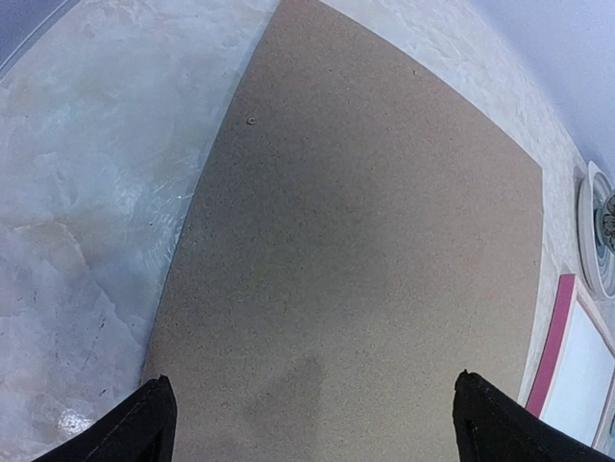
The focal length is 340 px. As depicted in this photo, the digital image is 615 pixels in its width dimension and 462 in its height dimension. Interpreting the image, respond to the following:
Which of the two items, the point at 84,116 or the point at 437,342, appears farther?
the point at 437,342

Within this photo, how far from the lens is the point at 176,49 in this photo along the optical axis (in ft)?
0.518

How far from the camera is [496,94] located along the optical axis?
28.5 centimetres

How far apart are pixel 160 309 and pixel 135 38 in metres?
0.144

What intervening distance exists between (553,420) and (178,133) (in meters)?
0.462

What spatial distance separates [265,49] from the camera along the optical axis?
180 mm

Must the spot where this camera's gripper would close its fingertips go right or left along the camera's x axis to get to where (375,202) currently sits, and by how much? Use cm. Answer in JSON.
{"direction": "right", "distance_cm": 3.8}

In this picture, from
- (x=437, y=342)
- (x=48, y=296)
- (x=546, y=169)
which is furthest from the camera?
(x=546, y=169)

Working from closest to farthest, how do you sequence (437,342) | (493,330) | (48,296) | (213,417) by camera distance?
(48,296)
(213,417)
(437,342)
(493,330)

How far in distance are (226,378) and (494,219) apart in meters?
0.230

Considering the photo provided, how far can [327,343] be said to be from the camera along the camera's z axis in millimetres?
174

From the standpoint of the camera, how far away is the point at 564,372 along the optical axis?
0.293 meters

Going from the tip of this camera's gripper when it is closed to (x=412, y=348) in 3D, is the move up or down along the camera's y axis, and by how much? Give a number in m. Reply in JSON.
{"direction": "down", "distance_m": 0.023}

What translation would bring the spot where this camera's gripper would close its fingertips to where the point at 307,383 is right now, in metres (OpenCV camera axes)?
(-0.001, 0.029, 0.073)

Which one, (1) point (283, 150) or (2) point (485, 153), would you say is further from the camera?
(2) point (485, 153)

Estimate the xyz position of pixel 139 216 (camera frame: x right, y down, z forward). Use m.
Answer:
(-0.078, -0.007, 0.143)

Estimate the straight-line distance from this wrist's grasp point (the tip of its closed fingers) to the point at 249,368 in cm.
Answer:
7.0

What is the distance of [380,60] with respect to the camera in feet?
0.713

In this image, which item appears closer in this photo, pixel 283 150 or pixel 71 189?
pixel 71 189

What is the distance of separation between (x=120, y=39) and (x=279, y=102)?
0.098m

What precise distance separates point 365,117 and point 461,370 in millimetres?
188

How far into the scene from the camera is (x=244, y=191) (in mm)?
165

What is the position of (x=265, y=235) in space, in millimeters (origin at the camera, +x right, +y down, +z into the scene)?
(-21, 2, 167)

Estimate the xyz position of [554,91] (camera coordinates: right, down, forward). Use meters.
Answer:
(0.341, -0.193, 0.355)

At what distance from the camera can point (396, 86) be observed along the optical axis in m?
0.220

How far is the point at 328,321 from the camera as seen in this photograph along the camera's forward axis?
176 millimetres

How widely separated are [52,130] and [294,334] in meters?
0.160
